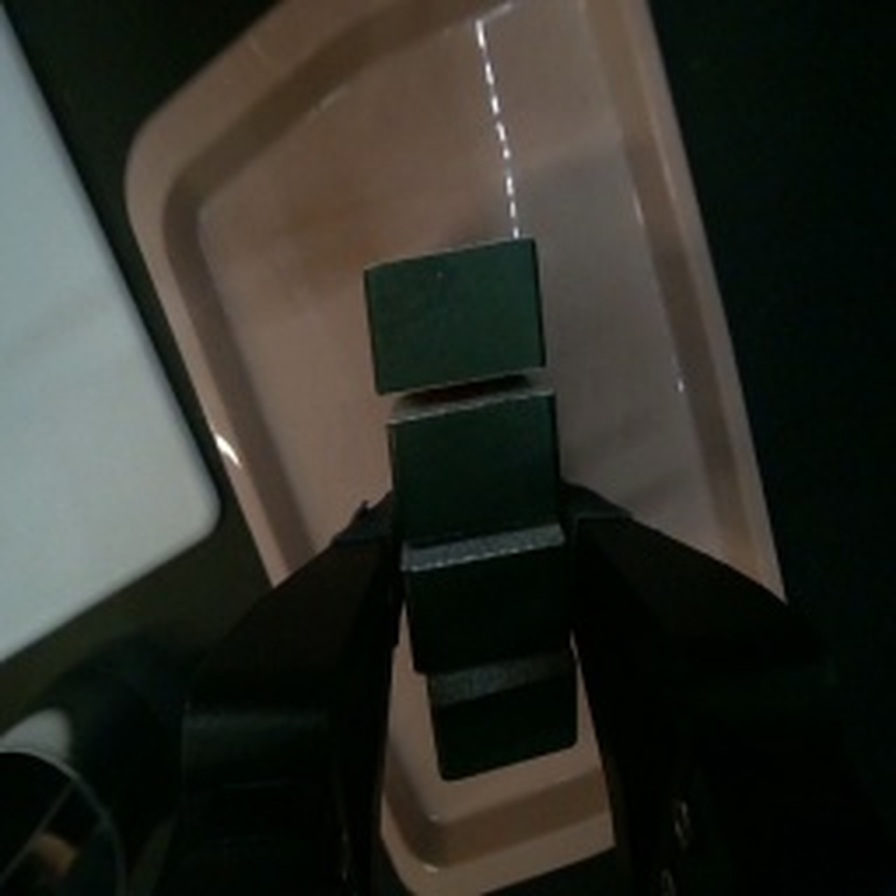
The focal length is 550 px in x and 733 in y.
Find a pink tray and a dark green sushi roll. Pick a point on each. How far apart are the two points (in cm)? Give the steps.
Pink tray: at (614, 285), depth ~ 17.7 cm
Dark green sushi roll: at (463, 323), depth ~ 10.1 cm
Offset across the image ~ 5.5 cm
Depth offset = 17.7 - 10.1 = 7.6 cm
Distance = sqrt(offset across the image**2 + depth offset**2) = sqrt(5.5**2 + 7.6**2) = 9.4 cm
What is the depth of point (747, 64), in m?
0.17
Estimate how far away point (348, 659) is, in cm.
8.0
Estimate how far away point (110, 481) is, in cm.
18.4
